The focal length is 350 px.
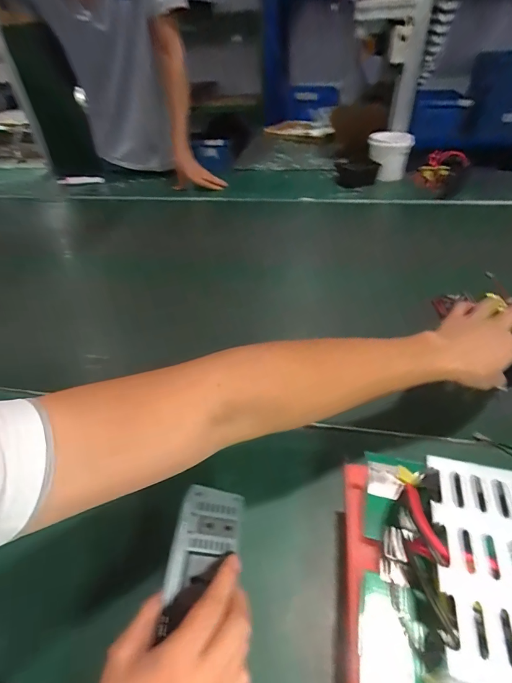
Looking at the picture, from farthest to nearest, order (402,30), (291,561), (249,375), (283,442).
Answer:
(402,30)
(283,442)
(291,561)
(249,375)

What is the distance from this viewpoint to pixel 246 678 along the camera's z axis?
270mm

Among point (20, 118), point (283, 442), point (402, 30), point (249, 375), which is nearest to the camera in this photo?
point (249, 375)

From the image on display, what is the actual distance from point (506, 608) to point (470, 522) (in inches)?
1.98

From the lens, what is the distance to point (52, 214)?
1.11 meters

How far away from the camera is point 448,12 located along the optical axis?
1093mm

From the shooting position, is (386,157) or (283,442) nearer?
(283,442)

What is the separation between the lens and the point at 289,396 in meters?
0.28

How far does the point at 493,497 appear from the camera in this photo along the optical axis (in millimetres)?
263

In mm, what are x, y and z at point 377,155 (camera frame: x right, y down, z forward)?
(386, -591, 1107)

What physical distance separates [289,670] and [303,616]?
40mm

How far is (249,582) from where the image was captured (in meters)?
0.34

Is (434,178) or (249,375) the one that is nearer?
(249,375)

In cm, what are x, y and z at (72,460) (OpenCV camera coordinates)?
(-11.9, 7.7, 22.5)

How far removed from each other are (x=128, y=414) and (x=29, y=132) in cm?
173.9

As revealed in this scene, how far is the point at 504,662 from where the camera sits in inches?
7.77

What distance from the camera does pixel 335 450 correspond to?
16.90 inches

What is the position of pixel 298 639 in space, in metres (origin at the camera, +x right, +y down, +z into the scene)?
(0.039, 0.271, 0.316)

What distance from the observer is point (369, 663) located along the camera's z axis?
0.24 m

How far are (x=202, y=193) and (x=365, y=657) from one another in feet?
3.83

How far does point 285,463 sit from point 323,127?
173.7 centimetres

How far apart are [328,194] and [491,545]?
1111 mm

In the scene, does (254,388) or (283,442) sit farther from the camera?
(283,442)
